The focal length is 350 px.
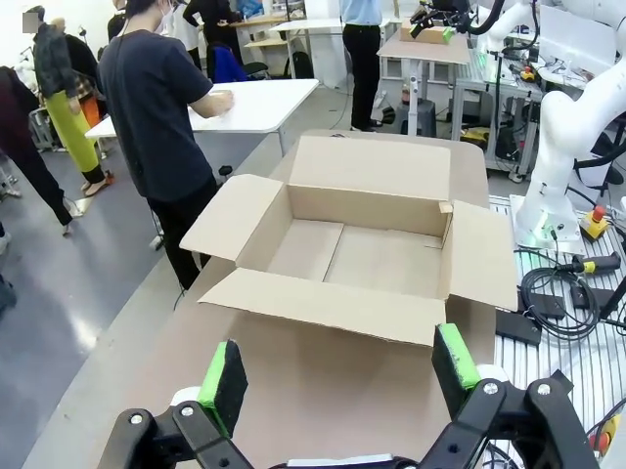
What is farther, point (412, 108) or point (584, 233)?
point (412, 108)

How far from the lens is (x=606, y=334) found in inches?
24.58

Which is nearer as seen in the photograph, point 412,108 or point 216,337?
point 216,337

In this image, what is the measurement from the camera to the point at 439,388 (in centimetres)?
49.7

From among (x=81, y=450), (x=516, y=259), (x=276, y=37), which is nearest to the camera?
(x=516, y=259)

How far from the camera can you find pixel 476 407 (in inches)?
3.31

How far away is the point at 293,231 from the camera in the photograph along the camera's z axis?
2.623 feet

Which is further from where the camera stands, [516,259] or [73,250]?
[73,250]

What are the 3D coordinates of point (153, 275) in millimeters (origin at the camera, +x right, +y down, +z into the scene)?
(-957, 225, 2004)

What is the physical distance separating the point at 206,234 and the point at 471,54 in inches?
103.31

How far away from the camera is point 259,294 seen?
0.500m

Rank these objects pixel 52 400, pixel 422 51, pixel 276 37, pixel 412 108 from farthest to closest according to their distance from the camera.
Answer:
pixel 276 37 → pixel 412 108 → pixel 422 51 → pixel 52 400

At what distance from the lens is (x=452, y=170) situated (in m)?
0.922

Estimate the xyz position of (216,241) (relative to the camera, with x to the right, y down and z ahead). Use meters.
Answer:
(-0.170, 0.007, 0.628)

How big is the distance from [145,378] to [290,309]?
327mm

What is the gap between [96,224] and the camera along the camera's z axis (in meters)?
2.490

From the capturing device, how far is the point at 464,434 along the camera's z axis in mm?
77

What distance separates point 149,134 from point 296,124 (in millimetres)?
2451

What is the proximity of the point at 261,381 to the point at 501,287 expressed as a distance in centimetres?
41.7

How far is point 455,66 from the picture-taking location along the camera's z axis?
82.19 inches

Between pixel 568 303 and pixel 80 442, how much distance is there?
1.971m

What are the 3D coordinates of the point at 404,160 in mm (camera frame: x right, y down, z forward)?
(199, -164, 720)

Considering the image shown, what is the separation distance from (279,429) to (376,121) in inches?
122.50
